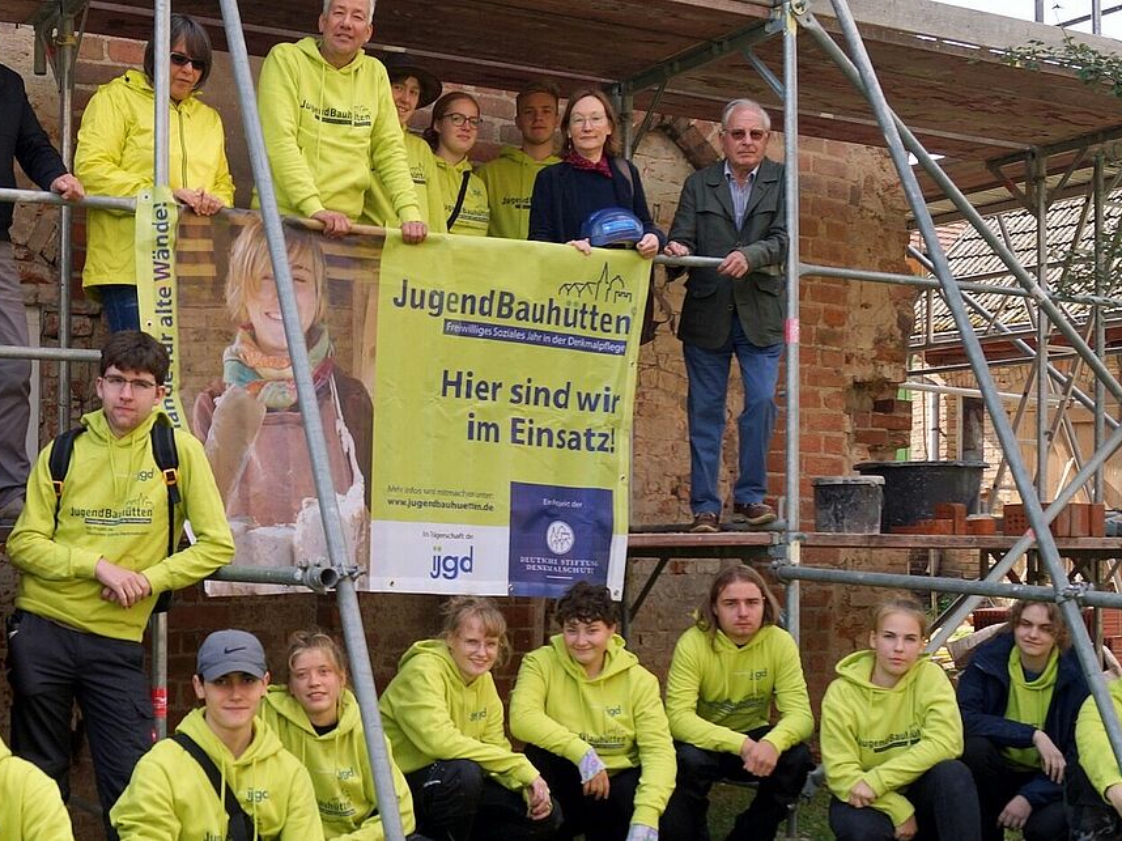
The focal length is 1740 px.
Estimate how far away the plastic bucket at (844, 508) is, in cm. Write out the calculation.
Opposite edges: (813, 503), (883, 503)
Actual size ≈ 28.0 cm
Size in pixels = 883 - 813 = 70 px
Depth = focal length × actual size / size in pixels = 1740 × 28.0 / 70 = 696.0 cm
